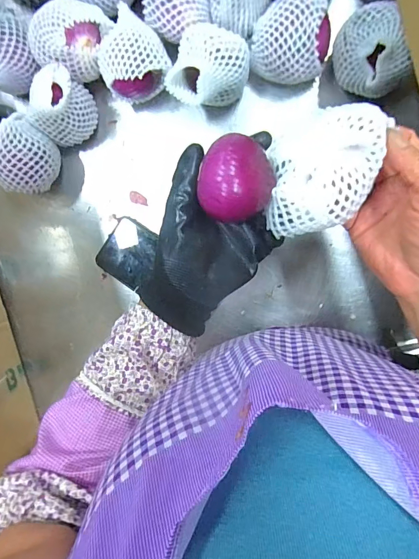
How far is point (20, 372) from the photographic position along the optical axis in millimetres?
523

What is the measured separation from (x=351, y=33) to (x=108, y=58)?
0.263 meters

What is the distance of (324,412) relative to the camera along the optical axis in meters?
0.220

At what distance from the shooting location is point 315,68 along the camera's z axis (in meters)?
0.417

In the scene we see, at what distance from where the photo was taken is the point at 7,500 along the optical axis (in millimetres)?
298

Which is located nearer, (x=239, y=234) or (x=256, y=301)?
(x=239, y=234)

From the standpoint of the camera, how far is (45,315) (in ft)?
1.760

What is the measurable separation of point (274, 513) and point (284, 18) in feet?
1.461

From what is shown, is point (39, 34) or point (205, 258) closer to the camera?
point (205, 258)

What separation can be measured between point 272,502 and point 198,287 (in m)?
0.176

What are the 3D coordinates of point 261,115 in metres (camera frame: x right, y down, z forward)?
(0.066, -0.208, 0.475)

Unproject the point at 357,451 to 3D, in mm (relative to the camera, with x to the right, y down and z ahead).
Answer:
(75, 87, 190)

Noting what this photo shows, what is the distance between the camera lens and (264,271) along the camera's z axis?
1.601ft

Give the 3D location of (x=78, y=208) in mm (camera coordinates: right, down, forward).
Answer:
(-179, -96, 510)

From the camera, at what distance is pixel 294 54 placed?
15.91 inches

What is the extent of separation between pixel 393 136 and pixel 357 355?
0.559ft

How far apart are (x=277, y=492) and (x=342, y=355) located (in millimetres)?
150

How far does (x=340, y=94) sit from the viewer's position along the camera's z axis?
460 mm

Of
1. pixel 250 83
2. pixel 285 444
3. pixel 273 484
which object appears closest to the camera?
pixel 273 484

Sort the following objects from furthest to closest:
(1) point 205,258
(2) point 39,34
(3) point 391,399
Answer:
(2) point 39,34, (1) point 205,258, (3) point 391,399

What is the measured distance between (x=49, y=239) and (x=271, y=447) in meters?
0.434

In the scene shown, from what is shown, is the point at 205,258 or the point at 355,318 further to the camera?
the point at 355,318

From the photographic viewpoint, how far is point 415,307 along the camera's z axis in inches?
11.26
